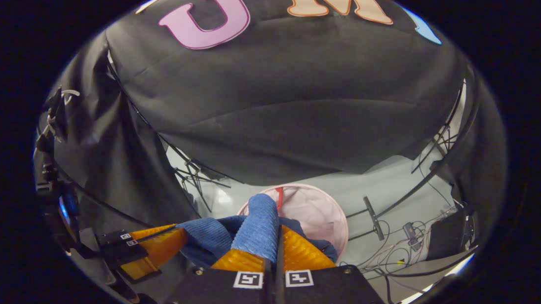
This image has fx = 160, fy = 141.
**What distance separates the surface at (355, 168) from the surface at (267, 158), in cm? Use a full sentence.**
The Euclidean distance from the surface at (355, 168) to the surface at (267, 158) measures 56.7 cm.

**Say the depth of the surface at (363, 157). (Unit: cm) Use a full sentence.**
In camera coordinates, the surface at (363, 157) has a depth of 76.3 cm.

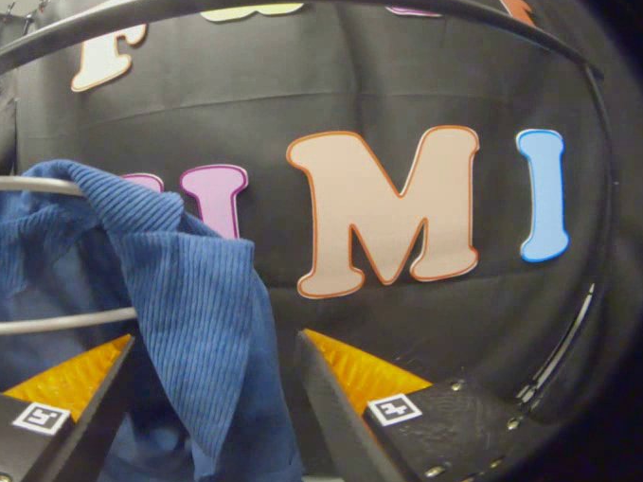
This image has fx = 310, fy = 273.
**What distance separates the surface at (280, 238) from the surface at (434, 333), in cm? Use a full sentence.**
The Euclidean distance from the surface at (280, 238) to the surface at (434, 333) measures 39.0 cm.

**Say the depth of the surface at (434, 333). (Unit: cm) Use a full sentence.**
In camera coordinates, the surface at (434, 333) has a depth of 57.4 cm.

